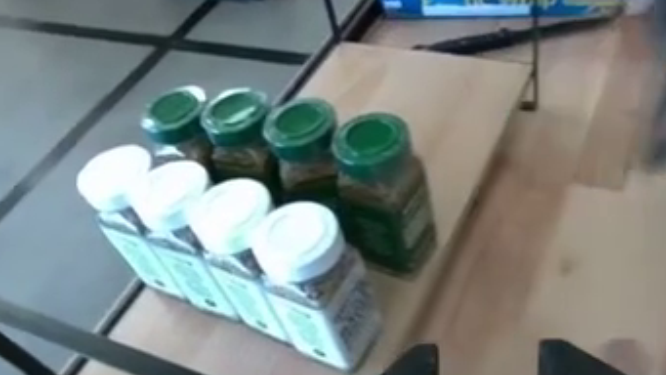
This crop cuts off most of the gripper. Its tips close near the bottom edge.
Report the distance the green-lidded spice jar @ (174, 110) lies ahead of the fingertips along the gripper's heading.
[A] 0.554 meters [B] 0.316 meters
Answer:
[B]
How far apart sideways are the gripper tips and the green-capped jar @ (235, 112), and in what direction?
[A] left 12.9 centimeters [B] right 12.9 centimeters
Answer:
[A]
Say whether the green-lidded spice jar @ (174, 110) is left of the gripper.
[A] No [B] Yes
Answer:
[B]
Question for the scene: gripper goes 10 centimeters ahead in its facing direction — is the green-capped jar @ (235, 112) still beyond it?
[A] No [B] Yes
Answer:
[B]
